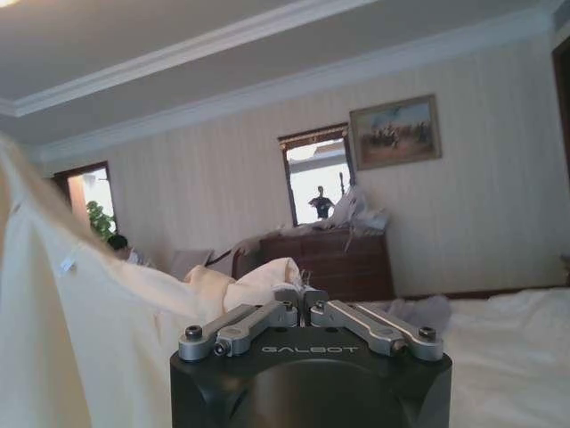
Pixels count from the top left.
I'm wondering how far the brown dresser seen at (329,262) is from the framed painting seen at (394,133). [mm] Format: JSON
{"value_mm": 1412}

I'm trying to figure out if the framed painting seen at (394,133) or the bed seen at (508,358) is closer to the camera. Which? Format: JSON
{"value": "bed"}

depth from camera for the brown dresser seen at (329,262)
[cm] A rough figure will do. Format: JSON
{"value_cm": 319}

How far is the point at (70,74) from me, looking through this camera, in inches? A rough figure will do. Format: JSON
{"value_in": 122}

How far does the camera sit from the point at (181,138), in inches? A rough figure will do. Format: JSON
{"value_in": 163}

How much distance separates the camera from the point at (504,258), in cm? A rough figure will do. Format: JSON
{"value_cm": 318}

